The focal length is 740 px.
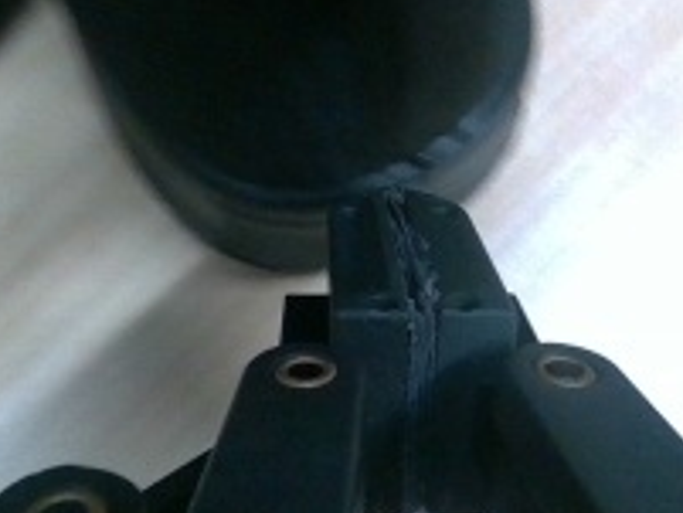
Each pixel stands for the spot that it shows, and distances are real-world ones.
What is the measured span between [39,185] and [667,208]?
137mm

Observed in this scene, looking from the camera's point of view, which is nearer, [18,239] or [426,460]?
[426,460]

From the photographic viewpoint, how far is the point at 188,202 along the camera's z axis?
144 millimetres

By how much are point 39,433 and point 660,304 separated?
0.432ft

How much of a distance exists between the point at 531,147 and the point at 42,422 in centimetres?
11.9

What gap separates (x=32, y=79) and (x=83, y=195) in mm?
30

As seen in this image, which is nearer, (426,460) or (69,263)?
(426,460)

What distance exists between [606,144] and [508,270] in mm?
37

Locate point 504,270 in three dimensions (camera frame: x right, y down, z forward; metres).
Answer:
(0.035, 0.003, 0.158)

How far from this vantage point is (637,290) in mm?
159

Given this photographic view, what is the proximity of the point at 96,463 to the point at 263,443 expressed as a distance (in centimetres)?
9.6

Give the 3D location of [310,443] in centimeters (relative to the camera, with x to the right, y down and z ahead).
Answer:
(-0.3, 1.6, 6.5)

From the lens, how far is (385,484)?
0.084 metres

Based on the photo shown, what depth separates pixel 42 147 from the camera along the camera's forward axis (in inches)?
6.30

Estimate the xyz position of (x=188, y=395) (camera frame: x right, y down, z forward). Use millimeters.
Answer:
(-31, 28, 151)

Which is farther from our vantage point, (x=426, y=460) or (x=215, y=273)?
(x=215, y=273)

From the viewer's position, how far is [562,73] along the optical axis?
0.168m

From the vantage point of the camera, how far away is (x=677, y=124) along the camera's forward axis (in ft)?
0.546

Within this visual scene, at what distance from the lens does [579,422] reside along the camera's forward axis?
6.8cm

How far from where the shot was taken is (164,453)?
0.148 metres

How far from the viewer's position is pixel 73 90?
0.163m
